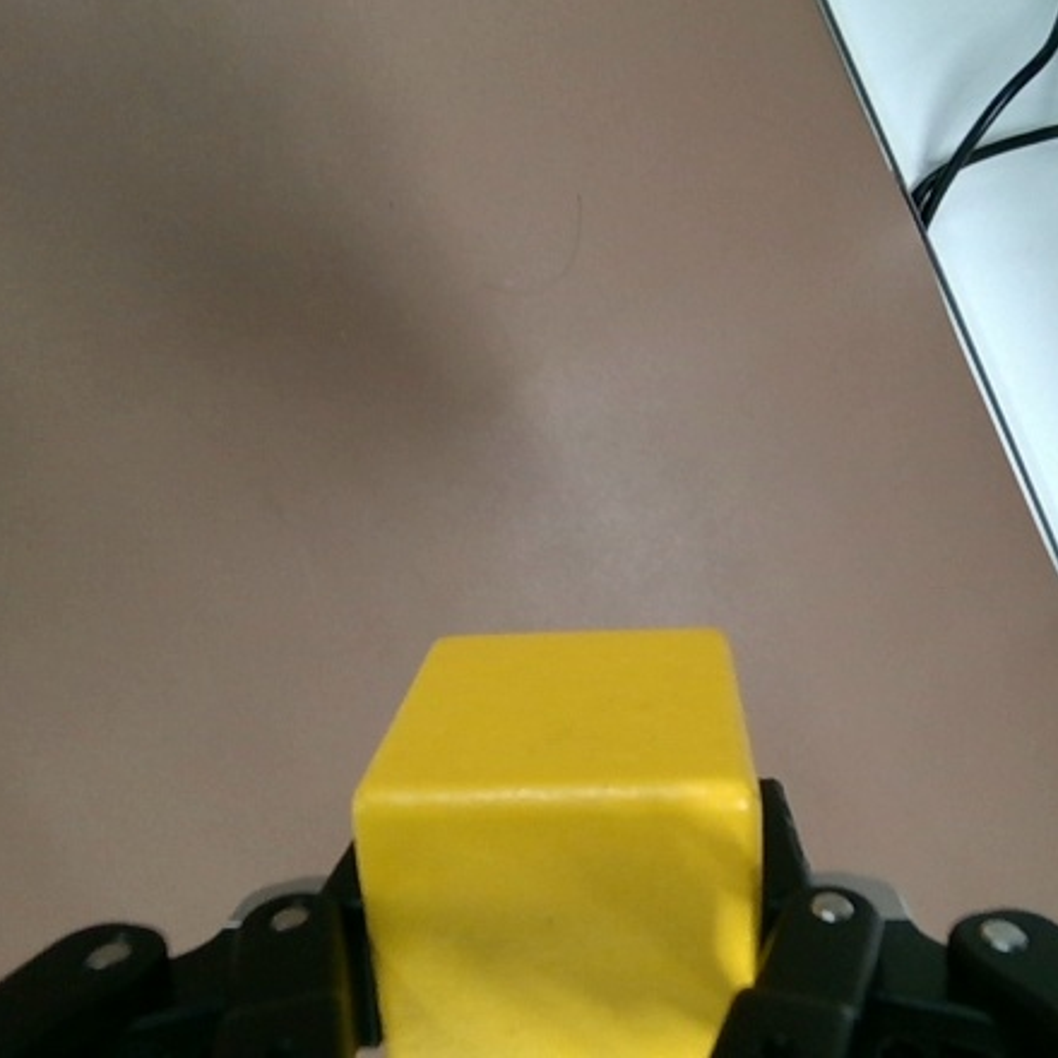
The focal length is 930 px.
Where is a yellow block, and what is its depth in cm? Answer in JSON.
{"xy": [556, 816], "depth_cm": 11.3}
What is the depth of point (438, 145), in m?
0.40
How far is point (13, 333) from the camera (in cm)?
37.2
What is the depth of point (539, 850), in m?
0.11
